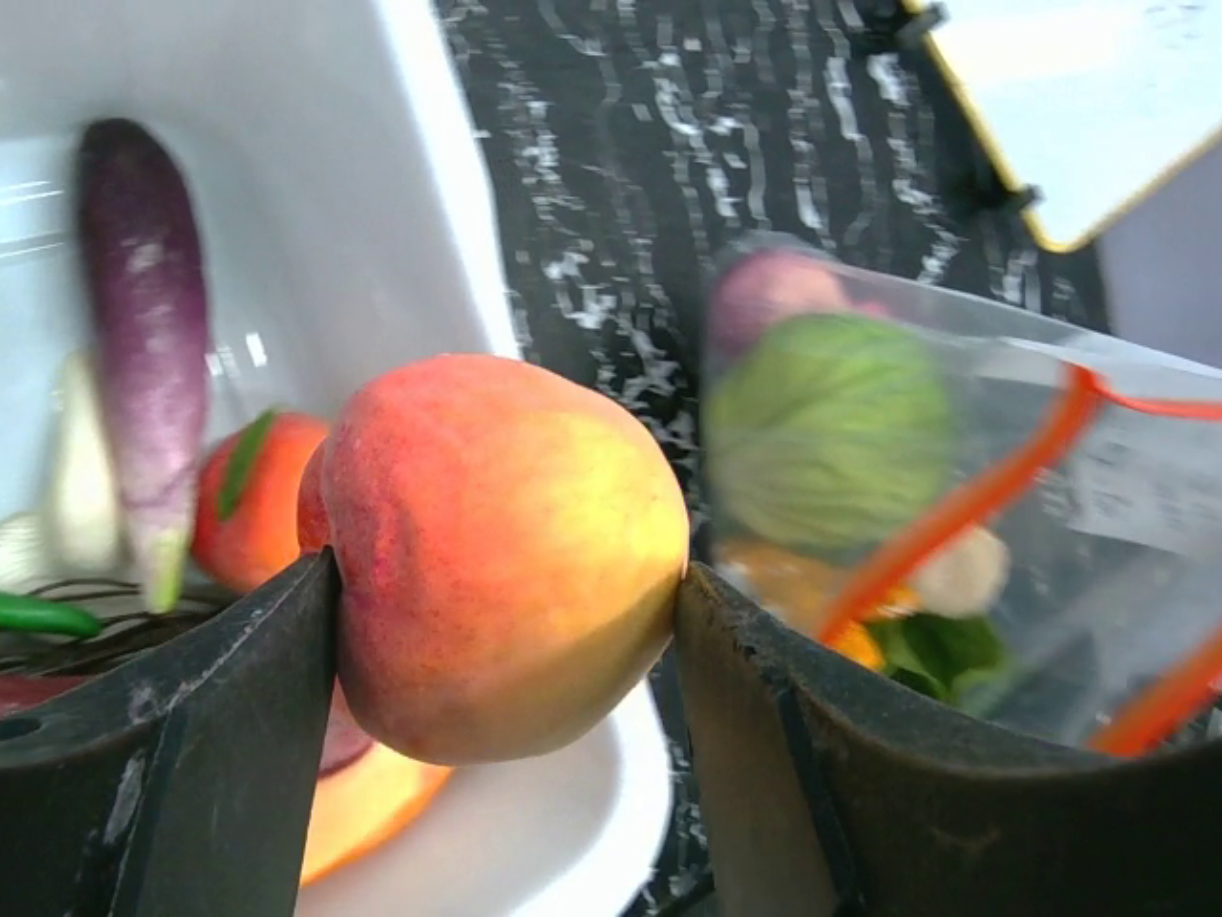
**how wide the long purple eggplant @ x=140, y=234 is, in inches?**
About 1.4 inches.

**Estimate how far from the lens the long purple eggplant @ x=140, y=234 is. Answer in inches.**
About 11.0 inches.

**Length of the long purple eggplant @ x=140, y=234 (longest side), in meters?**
About 0.158 meters.

